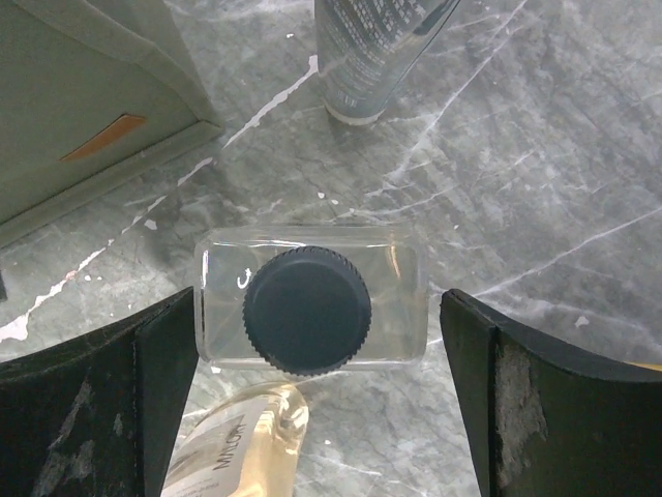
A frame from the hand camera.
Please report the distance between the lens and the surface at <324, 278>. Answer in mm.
108 millimetres.
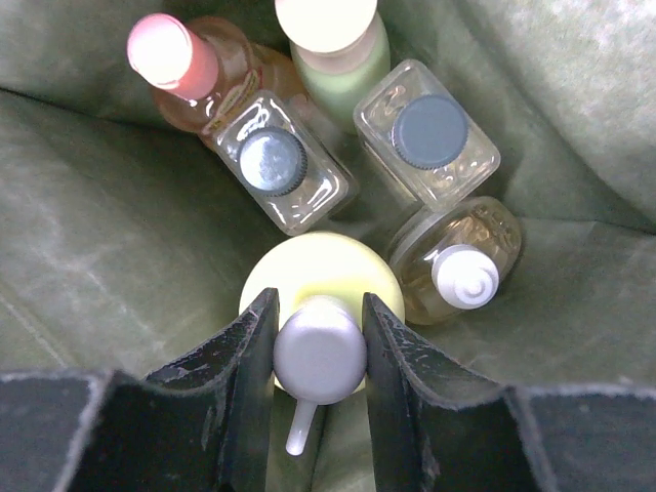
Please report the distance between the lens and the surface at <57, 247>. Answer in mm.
150 millimetres.
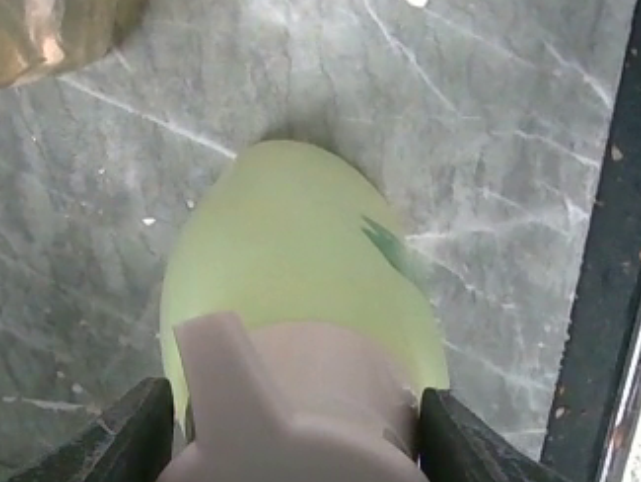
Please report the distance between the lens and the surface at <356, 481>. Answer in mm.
110 millimetres.
